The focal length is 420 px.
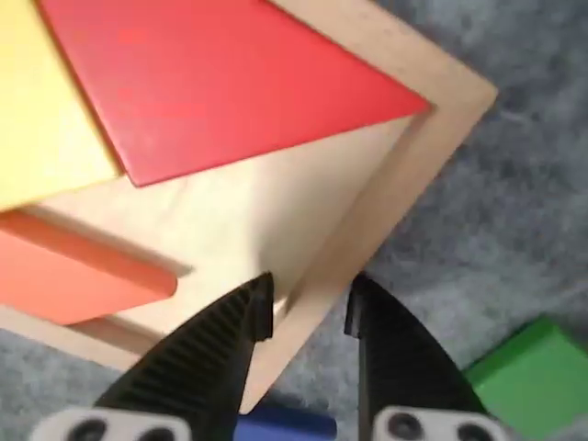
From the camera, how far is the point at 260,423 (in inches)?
5.52

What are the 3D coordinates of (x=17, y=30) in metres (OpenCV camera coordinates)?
(-0.055, -0.038, 0.085)

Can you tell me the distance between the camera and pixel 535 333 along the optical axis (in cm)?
12.3

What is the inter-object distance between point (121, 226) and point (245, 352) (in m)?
0.048

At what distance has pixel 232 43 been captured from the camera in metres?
0.085

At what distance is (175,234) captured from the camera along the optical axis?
0.115 m

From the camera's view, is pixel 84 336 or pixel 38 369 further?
pixel 38 369

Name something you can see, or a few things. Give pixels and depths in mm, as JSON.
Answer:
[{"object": "tray", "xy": [422, 152], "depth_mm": 98}, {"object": "yellow triangle", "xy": [46, 101], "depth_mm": 91}, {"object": "red triangle", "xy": [230, 82], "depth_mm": 89}]

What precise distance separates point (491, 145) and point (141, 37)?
0.273 feet

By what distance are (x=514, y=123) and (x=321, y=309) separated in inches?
2.72

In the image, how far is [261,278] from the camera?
11.6 cm

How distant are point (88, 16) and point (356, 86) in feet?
0.184

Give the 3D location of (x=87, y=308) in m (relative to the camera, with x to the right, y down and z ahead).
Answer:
(-0.057, 0.027, 0.120)

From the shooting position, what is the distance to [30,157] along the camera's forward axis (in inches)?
3.83

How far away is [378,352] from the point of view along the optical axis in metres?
0.091

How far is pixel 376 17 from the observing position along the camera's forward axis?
0.276 feet

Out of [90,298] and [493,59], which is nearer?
[493,59]

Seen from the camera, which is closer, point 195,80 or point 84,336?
point 195,80
